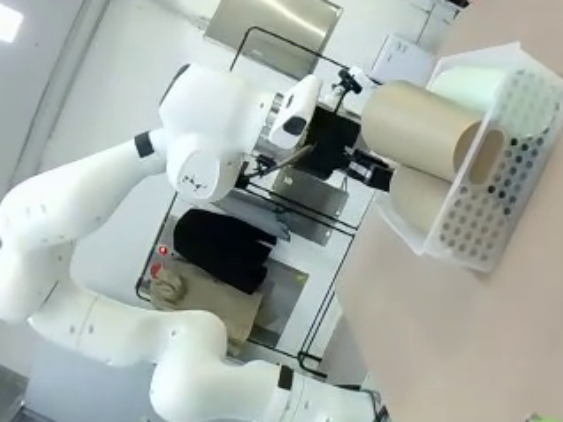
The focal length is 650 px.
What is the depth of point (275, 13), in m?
4.06
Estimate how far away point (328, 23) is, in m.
4.11
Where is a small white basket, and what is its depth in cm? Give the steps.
Position in the image: (532, 101)
Endpoints: (432, 255), (519, 49)
Size in pixels = √((519 - 432)² + (255 - 49)²) = 224 px
Real size ≈ 20.2 cm
Depth = focal length · real size / size in pixels = 650 · 20.2 / 224 = 58.6 cm
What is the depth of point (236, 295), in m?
4.11
